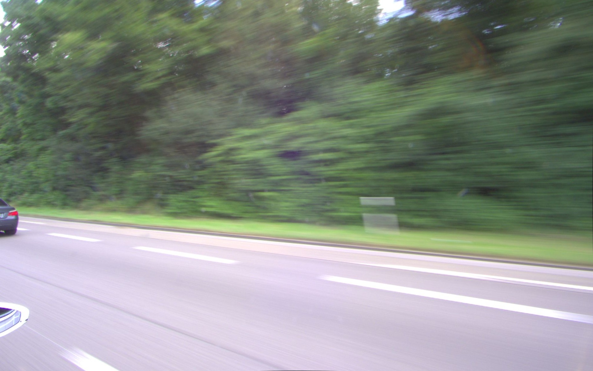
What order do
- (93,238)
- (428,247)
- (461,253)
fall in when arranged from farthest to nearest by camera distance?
(93,238) → (428,247) → (461,253)

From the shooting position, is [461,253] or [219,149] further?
[219,149]

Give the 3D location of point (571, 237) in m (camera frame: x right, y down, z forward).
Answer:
(7.00, 1.14, 7.72)

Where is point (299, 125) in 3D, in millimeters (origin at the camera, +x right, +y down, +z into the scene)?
(127, -3293, 15768)

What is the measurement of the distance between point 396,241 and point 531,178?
4.23m

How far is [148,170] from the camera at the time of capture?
62.7 feet

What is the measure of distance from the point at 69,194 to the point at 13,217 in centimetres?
1621

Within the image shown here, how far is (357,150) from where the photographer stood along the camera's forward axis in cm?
1140

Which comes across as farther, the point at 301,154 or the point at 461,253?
the point at 301,154

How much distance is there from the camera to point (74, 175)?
898 inches

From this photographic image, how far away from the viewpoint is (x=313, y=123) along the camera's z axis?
12679 millimetres

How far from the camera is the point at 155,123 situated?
2094 cm

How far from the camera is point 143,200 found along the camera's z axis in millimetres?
20005

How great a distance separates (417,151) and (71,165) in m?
24.7

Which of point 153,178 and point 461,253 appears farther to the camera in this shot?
point 153,178

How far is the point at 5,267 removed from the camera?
20.2 ft

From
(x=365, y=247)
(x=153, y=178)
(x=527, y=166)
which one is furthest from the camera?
(x=153, y=178)

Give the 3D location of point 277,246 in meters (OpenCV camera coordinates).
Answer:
(-0.55, 1.50, 8.55)

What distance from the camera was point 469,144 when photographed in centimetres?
941

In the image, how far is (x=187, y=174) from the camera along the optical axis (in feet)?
53.1

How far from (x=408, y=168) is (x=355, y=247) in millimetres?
3878

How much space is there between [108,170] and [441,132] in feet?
76.7

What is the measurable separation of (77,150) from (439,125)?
2480 centimetres
